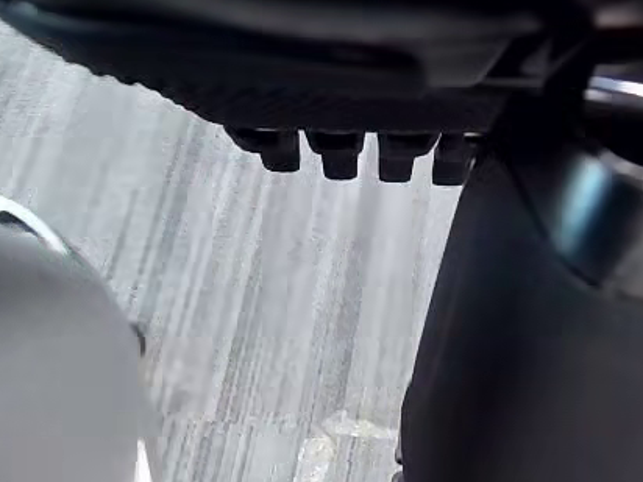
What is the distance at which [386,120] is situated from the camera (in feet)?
0.215

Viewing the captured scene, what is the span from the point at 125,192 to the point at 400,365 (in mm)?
387

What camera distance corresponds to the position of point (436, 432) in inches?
2.35

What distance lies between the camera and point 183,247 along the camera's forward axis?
0.547 meters

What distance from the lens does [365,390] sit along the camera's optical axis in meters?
0.583

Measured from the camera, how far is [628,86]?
0.044 m

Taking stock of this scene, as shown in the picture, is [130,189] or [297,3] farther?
[130,189]

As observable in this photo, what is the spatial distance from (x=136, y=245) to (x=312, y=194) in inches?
8.25

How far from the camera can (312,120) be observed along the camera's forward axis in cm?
6.9

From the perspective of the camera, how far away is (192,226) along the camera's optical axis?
0.554 meters

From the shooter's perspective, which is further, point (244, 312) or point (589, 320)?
point (244, 312)

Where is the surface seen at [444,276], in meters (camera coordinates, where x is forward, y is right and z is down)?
(0.066, 0.018, 0.005)

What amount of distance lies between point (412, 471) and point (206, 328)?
50.3cm

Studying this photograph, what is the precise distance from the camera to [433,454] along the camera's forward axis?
0.060 meters

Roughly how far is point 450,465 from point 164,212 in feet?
1.731

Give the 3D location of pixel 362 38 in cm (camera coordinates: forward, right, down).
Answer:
(4.7, 0.4, -2.1)

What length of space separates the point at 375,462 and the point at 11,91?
0.580m

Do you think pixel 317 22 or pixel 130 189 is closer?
pixel 317 22

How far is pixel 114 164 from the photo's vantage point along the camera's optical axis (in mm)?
541

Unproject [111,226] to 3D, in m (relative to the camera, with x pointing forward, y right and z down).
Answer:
(0.530, -0.222, -0.015)

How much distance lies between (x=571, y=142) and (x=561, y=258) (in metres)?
0.012
